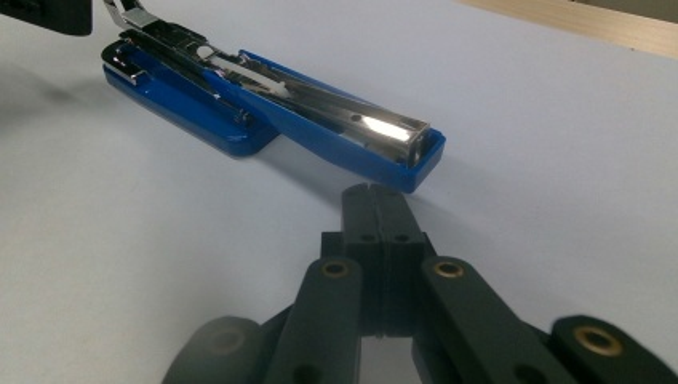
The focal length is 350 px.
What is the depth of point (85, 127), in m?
0.19
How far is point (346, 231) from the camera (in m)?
0.08
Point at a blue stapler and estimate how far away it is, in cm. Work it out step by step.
Location: (234, 98)
Opposite edges: (239, 156), (278, 65)
Apparent span = √((278 − 239)² + (156 − 65)²) = 99 px
Physical span ≈ 4.7 cm
Depth = focal length × physical span ÷ apparent span = 350 × 4.7 ÷ 99 = 16.6 cm
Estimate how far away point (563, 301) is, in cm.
12.0
